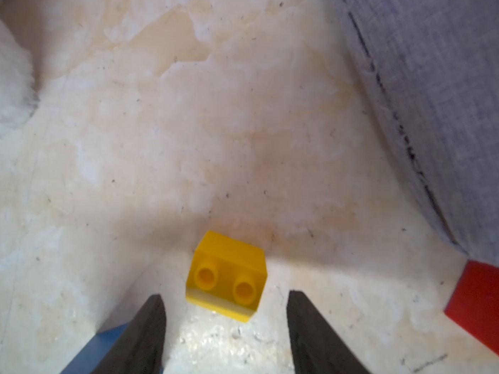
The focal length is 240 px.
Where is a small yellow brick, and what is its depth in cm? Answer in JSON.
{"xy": [226, 277], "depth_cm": 10.1}
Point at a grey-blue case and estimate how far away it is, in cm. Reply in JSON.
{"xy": [457, 96], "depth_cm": 8.4}
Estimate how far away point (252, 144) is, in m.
0.127
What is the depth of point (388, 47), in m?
0.090
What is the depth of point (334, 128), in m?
0.123
